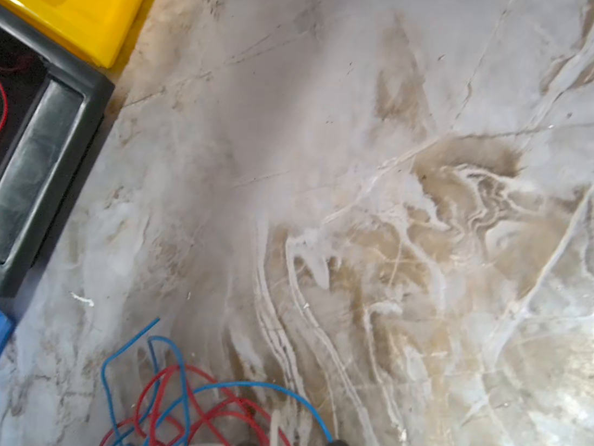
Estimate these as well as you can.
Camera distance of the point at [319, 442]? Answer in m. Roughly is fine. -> 0.15 metres
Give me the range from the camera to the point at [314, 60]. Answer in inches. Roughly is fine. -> 8 inches
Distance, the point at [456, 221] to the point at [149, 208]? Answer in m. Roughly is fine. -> 0.16 metres
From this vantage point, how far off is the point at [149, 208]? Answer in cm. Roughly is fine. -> 20 centimetres
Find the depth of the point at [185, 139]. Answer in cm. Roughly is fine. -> 21 centimetres
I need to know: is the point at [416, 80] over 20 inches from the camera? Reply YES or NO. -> NO
